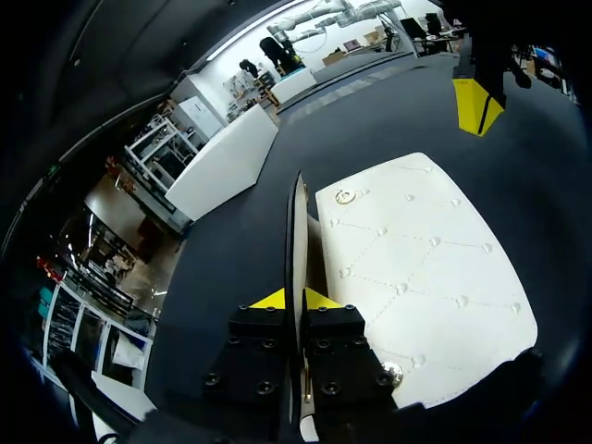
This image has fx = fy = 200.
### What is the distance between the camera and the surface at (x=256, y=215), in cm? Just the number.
39.4

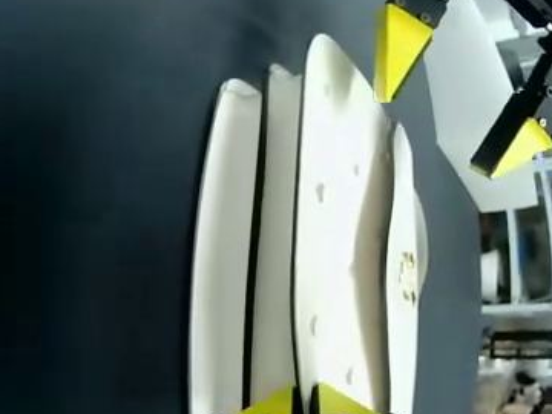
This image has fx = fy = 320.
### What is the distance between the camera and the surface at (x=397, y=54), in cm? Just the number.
11.1

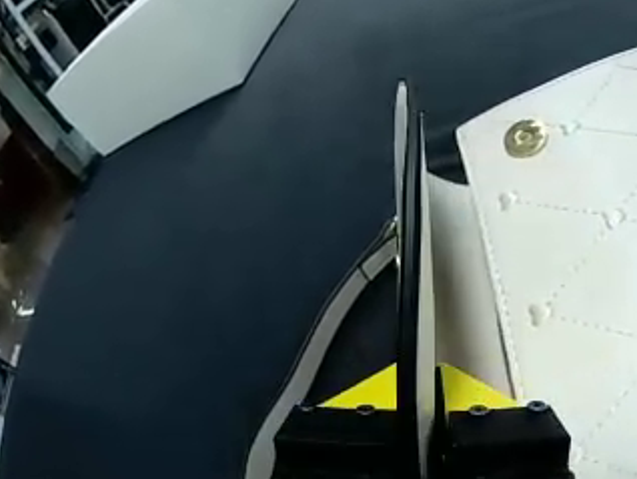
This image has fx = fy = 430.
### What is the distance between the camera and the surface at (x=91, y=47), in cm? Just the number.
47.7

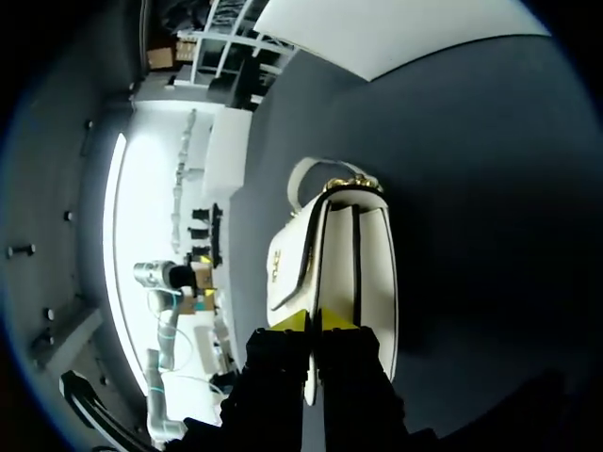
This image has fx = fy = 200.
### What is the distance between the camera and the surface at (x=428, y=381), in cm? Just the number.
11.4

